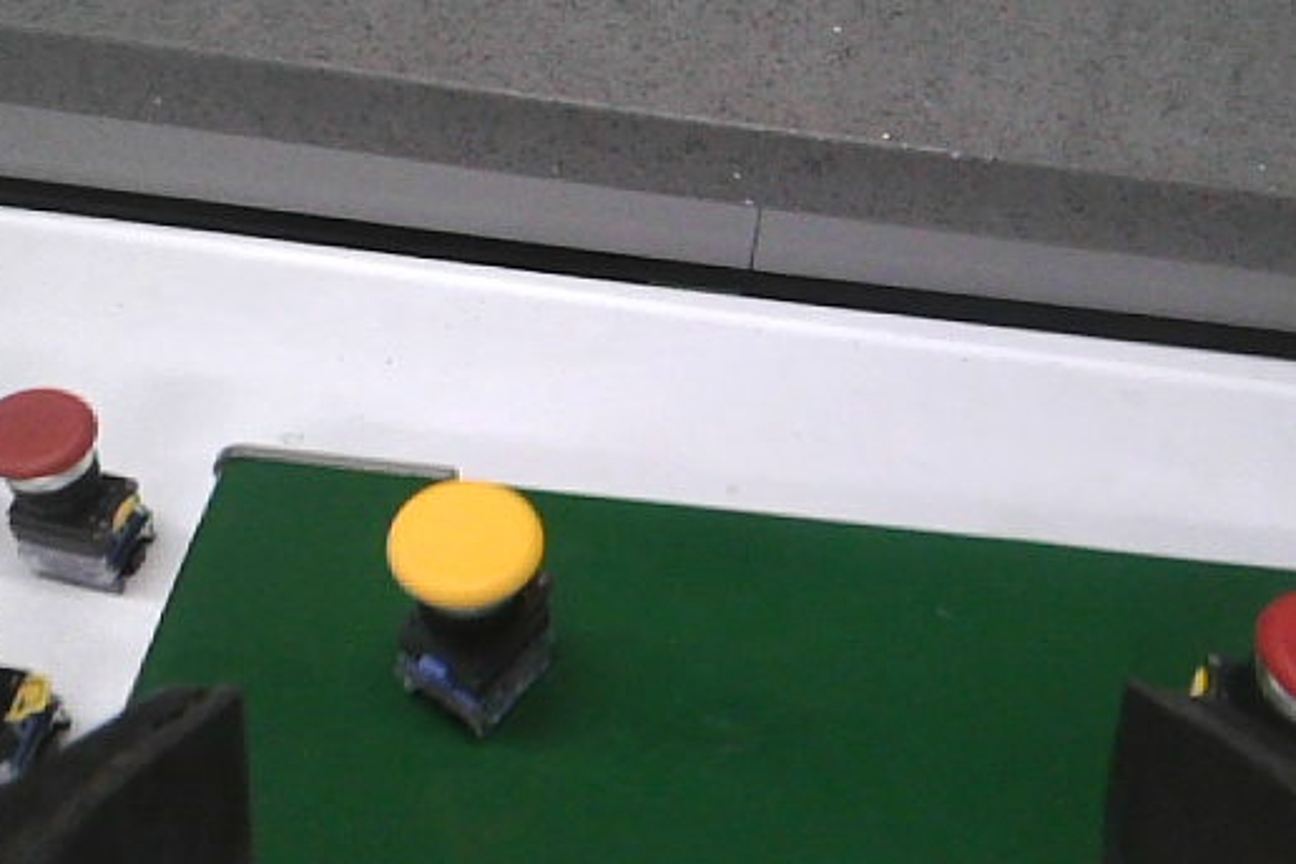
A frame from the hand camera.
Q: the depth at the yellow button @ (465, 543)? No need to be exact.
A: 0.31 m
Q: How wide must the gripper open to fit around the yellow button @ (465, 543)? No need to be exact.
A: 0.04 m
